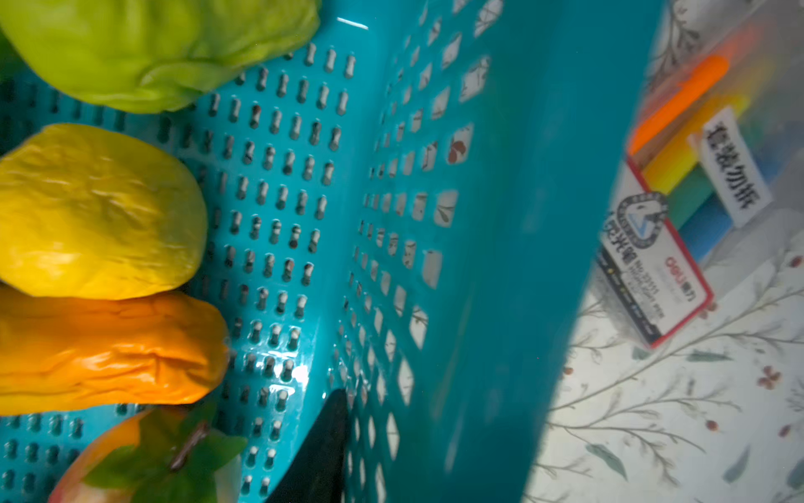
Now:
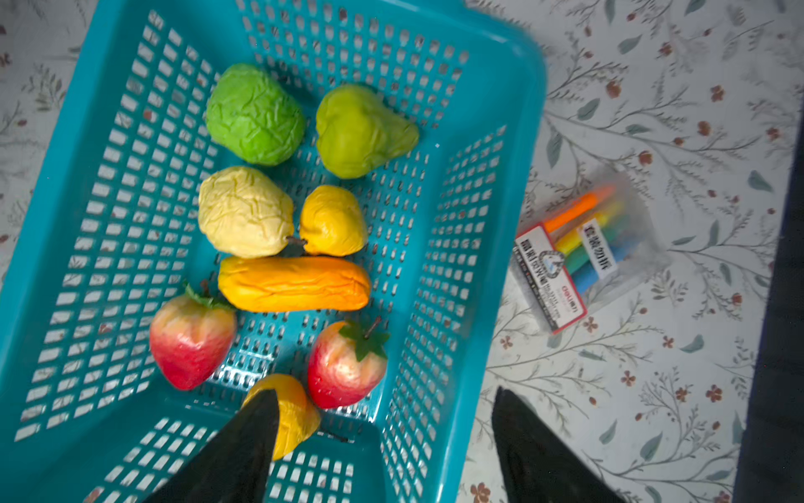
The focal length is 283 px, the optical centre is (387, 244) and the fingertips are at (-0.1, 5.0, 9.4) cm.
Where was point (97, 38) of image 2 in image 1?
out of view
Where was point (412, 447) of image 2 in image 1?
out of view
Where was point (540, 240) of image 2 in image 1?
[624, 183]
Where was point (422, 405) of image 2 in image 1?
out of view
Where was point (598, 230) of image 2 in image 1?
[734, 131]
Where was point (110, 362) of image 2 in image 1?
out of view
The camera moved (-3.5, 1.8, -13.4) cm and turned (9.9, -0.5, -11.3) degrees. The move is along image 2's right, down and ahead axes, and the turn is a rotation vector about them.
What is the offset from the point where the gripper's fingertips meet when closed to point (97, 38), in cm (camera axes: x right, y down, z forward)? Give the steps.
Same point in image 1: out of view, so can't triangulate
Estimated depth ≈ 15.8 cm
Right of the camera ≈ -16.3 cm
Down from the camera ≈ -10.8 cm
Offset = (right, down, depth) - fingertips = (-16.3, -10.8, 15.8) - (-0.1, 5.0, 9.4) = (-16.2, -15.8, 6.4) cm
Between the fingers? no
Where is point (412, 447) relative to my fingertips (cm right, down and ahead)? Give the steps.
Same point in image 1: out of view, so can't triangulate
Estimated depth ≈ 19.7 cm
Right of the camera ≈ 1.7 cm
Down from the camera ≈ 13.2 cm
Offset = (right, down, depth) - fingertips = (1.7, 13.2, 19.7) - (-0.1, 5.0, 9.4) = (1.8, 8.2, 10.3) cm
Between the fingers? no
